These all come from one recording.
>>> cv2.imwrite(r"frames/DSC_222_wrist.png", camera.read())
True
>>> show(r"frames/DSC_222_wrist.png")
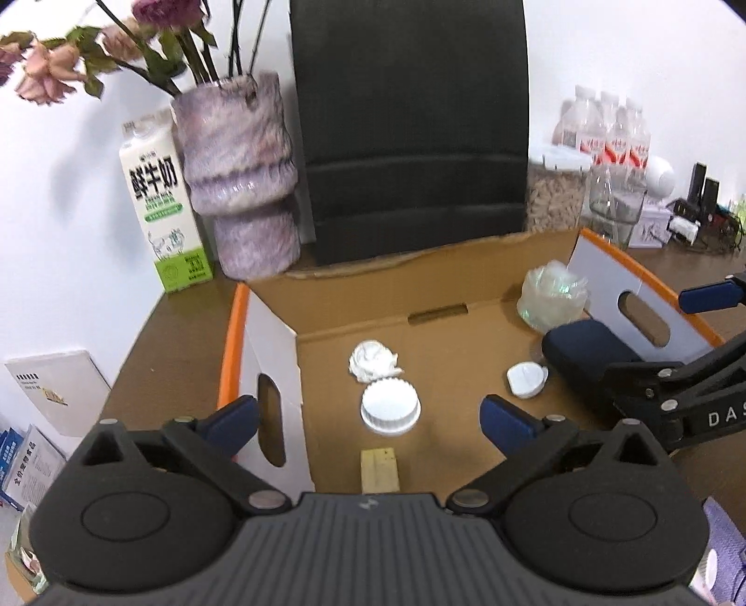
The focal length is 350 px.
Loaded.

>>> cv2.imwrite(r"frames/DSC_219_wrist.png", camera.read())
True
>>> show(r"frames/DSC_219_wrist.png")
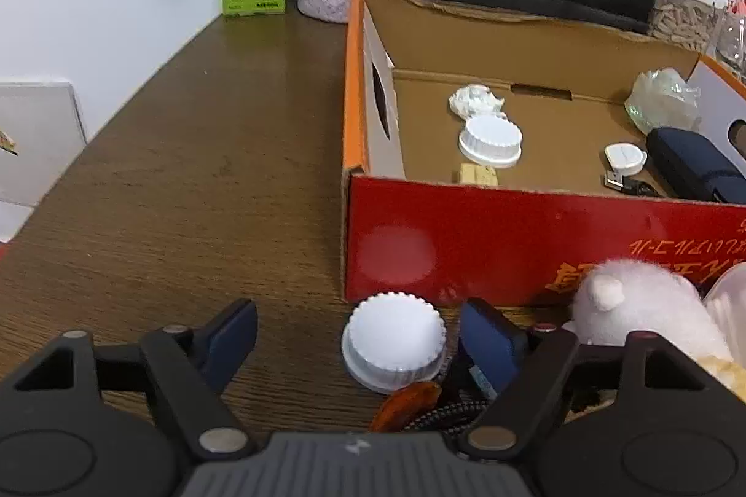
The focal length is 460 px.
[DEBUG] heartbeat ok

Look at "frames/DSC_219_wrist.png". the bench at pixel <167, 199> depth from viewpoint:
24 cm.
